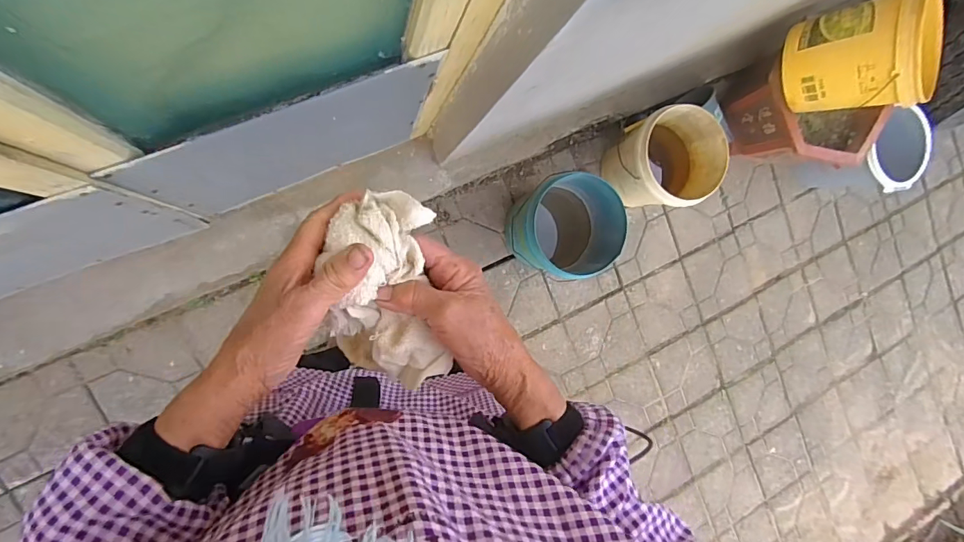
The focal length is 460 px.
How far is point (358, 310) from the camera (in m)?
0.332
